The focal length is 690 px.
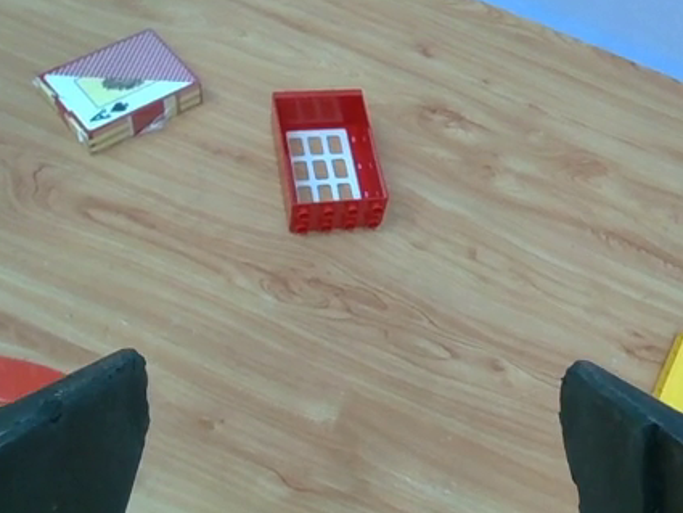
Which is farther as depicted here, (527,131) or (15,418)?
(527,131)

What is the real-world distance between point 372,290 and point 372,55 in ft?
0.71

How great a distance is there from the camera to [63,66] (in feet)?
1.62

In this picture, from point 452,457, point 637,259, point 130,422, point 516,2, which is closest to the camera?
point 130,422

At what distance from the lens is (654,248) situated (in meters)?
0.50

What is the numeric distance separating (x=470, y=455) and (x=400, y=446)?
0.138 feet

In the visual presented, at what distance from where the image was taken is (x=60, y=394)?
114 millimetres

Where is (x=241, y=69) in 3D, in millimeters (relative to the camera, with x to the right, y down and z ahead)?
(-75, -143, 541)

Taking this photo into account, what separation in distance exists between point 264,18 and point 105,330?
0.29 m

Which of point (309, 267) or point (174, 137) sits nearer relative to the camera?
point (309, 267)

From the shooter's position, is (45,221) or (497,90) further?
(497,90)

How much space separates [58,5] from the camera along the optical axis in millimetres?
553

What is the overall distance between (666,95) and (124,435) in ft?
1.93

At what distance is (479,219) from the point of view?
19.47 inches

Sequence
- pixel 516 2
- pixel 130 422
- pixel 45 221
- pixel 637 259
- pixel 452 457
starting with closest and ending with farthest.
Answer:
pixel 130 422, pixel 452 457, pixel 45 221, pixel 637 259, pixel 516 2

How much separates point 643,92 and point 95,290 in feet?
1.54

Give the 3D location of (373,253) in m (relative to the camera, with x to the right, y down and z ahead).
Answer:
(0.023, -0.002, 0.470)

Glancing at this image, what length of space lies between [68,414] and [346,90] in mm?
413

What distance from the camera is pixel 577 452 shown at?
0.12m

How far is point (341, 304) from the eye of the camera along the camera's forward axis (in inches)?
17.57

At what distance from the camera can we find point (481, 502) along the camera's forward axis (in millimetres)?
390

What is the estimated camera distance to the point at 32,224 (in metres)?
0.45

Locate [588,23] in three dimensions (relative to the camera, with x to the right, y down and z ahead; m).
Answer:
(0.220, -0.206, 0.606)
